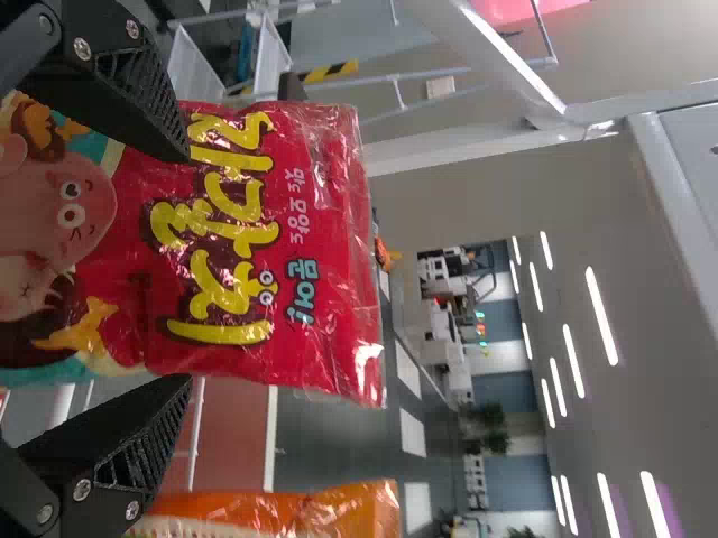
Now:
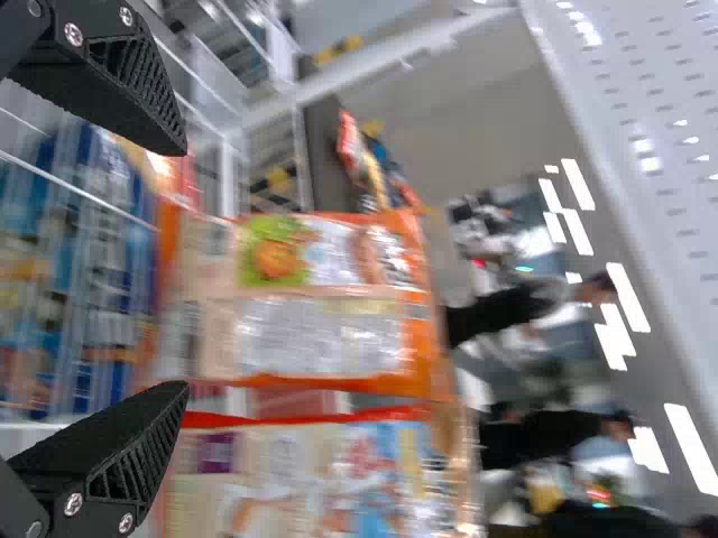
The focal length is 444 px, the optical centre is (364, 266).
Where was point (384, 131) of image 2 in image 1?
hidden
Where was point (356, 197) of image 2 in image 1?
hidden
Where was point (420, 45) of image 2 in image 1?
[452, 163]
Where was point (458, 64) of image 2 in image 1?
[458, 114]
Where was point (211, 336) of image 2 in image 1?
out of view
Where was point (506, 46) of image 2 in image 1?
[511, 106]
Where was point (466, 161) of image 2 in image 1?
[447, 213]
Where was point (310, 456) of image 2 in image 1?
out of view
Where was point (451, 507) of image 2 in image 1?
out of view
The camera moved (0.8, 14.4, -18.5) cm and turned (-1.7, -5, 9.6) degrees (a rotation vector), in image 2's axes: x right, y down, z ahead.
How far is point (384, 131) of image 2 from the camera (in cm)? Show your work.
Match in image 1: hidden, so can't triangulate
Depth by eye ~ 208.9 cm
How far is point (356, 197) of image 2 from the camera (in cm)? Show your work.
Match in image 1: hidden, so can't triangulate
Depth by eye ~ 146.1 cm
